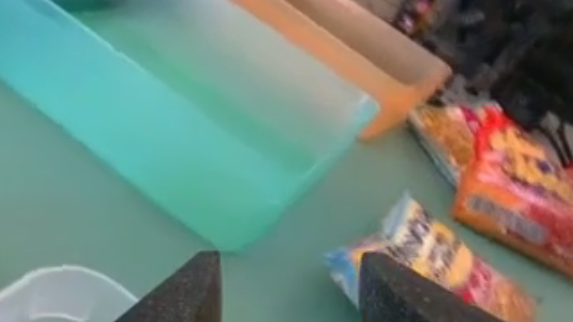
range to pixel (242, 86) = 0.472 m
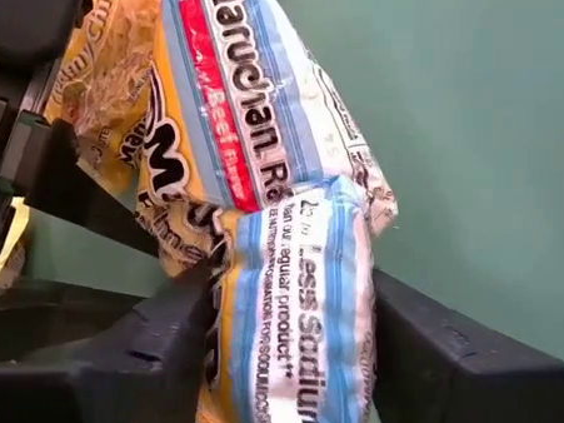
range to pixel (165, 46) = 0.097 m
